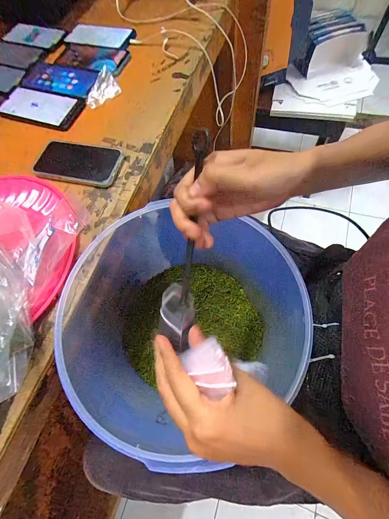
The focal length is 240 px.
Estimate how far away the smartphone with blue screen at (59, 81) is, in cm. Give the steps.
Endpoints: (28, 74), (92, 87)
Real size ≈ 13.2 cm
Size in the image = √((92 − 28)² + (87 − 74)²) = 65 px
Distance = focal length × real size / size in the image = 240 × 13.2 / 65 = 48.7 cm
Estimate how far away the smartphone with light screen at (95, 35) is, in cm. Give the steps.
Endpoints: (69, 32), (133, 38)
Real size ≈ 14.2 cm
Size in the image = √((133 − 69)² + (38 − 32)²) = 64 px
Distance = focal length × real size / size in the image = 240 × 14.2 / 64 = 53.2 cm
